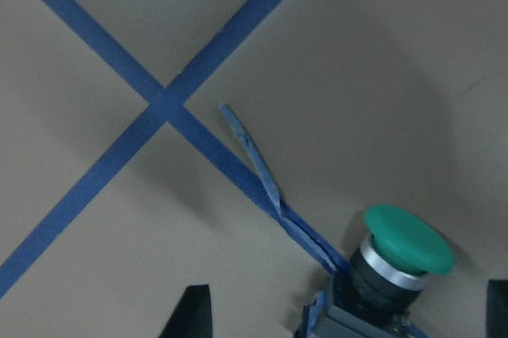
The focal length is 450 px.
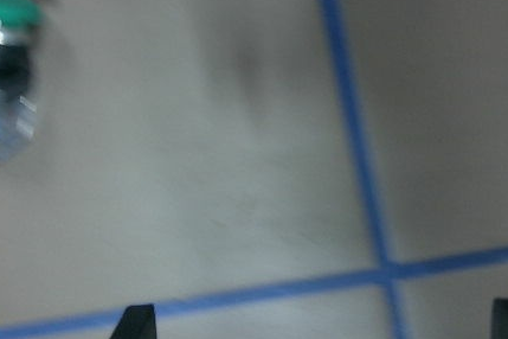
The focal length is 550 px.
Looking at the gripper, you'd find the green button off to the left in this shot.
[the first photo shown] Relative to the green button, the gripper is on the left.
